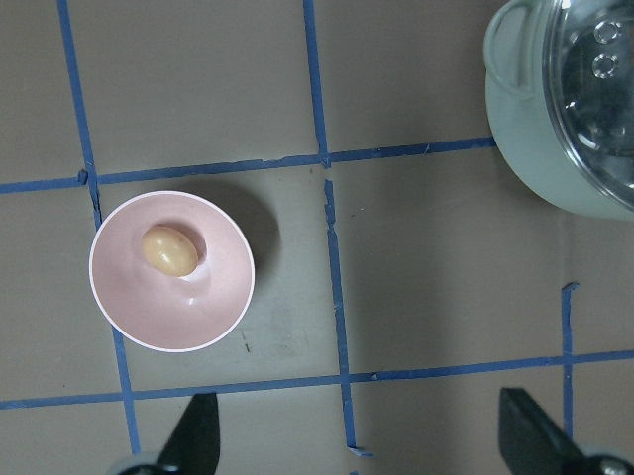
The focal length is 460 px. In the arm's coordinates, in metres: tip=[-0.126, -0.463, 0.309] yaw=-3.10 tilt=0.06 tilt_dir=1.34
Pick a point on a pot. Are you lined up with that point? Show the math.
Pot: pixel (558, 54)
Where the gripper would land: (336, 246)
Gap right in the image ≈ 0.156 m
Gap up in the image ≈ 0.158 m
Image right, in the arm's axes = (cos(yaw), sin(yaw)) = (cos(-3.10), sin(-3.10)) = (-0.999, -0.042)
Image up, in the arm's axes = (-sin(yaw), cos(yaw)) = (0.042, -0.999)
Move = gap right × image right + gap up × image up = 0.156 × (-0.999, -0.042) + 0.158 × (0.042, -0.999) = (-0.149, -0.164) m
New position = tip + move = (-0.126, -0.463) + (-0.149, -0.164) = (-0.275, -0.627) m
Length of the move = √((-0.149)² + (-0.164)²) = 0.222 m
Lined up (within 0.02 m)? 0.222 ≥ 0.02, so no
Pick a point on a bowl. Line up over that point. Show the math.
Bowl: pixel (165, 312)
Where the gripper would land: (336, 246)
Gap right in the image ≈ -0.168 m
Gap up in the image ≈ -0.057 m
Image right, in the arm's axes = (cos(yaw), sin(yaw)) = (cos(-3.10), sin(-3.10)) = (-0.999, -0.042)
Image up, in the arm's axes = (-sin(yaw), cos(yaw)) = (0.042, -0.999)
Move = gap right × image right + gap up × image up = -0.168 × (-0.999, -0.042) + (-0.057) × (0.042, -0.999) = (0.165, 0.064) m
New position = tip + move = (-0.126, -0.463) + (0.165, 0.064) = (0.039, -0.399) m
Length of the move = √(0.165² + 0.064²) = 0.177 m
Lined up before the move (within 0.02 m)? 0.177 ≥ 0.02, so no
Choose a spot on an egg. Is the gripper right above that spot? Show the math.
Egg: pixel (170, 252)
Where the gripper would land: (336, 246)
Gap right in the image ≈ -0.160 m
Gap up in the image ≈ 0.001 m
Image right, in the arm's axes = (cos(yaw), sin(yaw)) = (cos(-3.10), sin(-3.10)) = (-0.999, -0.042)
Image up, in the arm's axes = (-sin(yaw), cos(yaw)) = (0.042, -0.999)
Move = gap right × image right + gap up × image up = -0.160 × (-0.999, -0.042) + 0.001 × (0.042, -0.999) = (0.160, 0.006) m
New position = tip + move = (-0.126, -0.463) + (0.160, 0.006) = (0.034, -0.457) m
Length of the move = √(0.160² + 0.006²) = 0.160 m
Lined up (within 0.02 m)? 0.160 ≥ 0.02, so no
